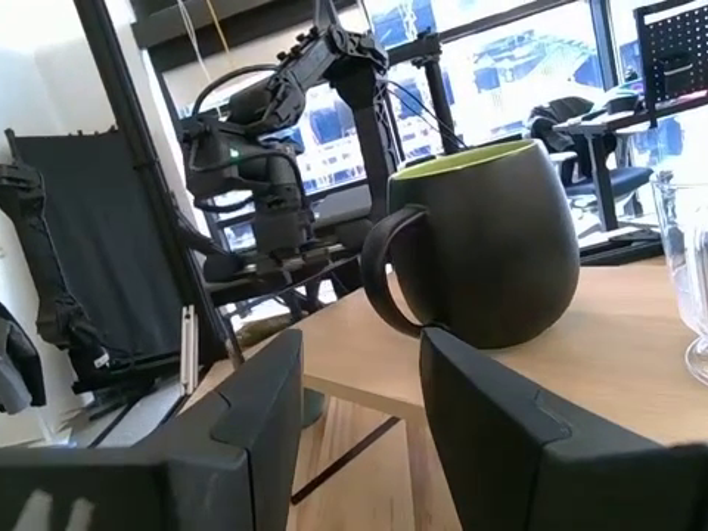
<question>How far to the side of the end effector does the handle near (387, 229) lie? Reply in plain English.</question>
<answer>Best guess: 2.2 centimeters right.</answer>
<question>Right or left: which way to slide the gripper toward the green mug? Reply in plain English.</question>
<answer>Looks like right.</answer>
<question>The handle near (387, 229): still ahead of the fingertips after they advance 24 centimeters in the direction they face? (Y/N)</question>
<answer>N</answer>
<question>Would a 5.5 centimeters advance of the TCP along its approach vector fall short of the green mug? (Y/N)</question>
<answer>Y</answer>
